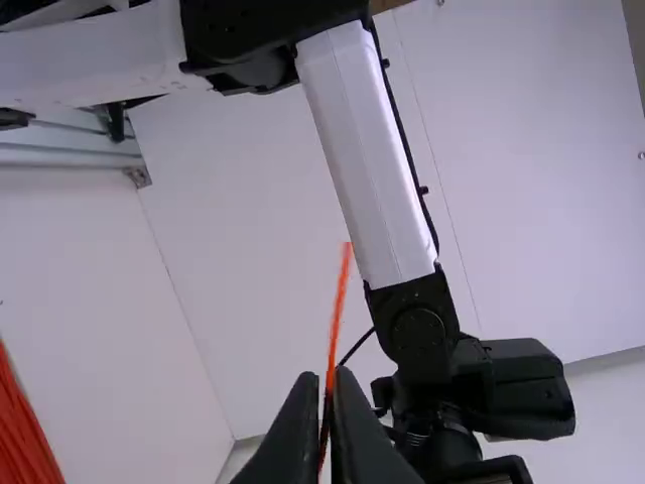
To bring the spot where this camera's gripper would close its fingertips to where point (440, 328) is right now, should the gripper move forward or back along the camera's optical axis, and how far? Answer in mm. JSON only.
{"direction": "forward", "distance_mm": 171}

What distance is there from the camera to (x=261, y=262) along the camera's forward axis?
2.752 ft

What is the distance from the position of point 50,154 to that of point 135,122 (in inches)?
10.44

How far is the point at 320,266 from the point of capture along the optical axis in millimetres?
830

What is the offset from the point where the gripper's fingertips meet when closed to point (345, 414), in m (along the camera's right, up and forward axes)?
(0.003, 0.005, -0.025)

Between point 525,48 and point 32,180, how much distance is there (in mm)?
861

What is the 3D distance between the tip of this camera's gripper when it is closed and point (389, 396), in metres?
0.246

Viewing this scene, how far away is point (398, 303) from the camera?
0.271m

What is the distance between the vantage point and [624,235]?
77.0 cm

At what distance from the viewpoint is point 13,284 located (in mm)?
503

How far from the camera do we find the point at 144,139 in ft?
2.686

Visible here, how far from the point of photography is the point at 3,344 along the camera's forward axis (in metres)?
0.464

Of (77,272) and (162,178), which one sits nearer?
(77,272)

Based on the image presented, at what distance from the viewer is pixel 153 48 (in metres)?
0.276

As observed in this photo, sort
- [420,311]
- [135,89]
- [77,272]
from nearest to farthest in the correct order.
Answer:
[420,311], [135,89], [77,272]

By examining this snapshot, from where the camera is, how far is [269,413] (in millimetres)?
903

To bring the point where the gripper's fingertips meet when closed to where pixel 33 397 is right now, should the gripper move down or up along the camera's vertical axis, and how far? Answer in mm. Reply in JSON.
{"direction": "down", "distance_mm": 153}

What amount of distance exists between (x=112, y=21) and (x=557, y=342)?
905mm

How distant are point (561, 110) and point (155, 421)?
935 mm

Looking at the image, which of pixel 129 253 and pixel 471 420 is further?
pixel 129 253

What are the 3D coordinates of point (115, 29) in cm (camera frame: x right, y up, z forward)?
(-14.8, 15.4, 27.8)

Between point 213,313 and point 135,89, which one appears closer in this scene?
point 135,89

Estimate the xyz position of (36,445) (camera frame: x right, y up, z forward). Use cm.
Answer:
(-34.4, -23.8, 46.9)

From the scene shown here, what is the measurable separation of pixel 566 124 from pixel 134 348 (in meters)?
0.894

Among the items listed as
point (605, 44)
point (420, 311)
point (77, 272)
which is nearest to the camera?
point (420, 311)

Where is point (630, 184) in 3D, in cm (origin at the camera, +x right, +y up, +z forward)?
(58.9, 12.0, 75.2)

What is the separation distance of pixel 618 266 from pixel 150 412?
92.9 cm
